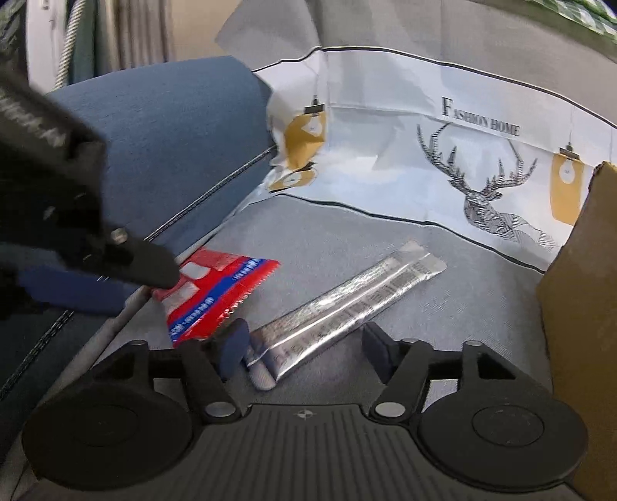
### What depth does the camera see the point at (387, 31) at? Answer in centimeters.
30.0 centimeters

### Can you measure the point at (358, 19) to the white deer-print cloth at (444, 154)? Answer in centimeters. (Use "None" if it's out of view.)
23.7 centimeters

### What's the distance to the point at (525, 346) from the camera position? Answer in centimeters.
15.6 centimeters

### Is there a silver snack packet in view?
yes

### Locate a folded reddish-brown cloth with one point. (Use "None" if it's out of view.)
None

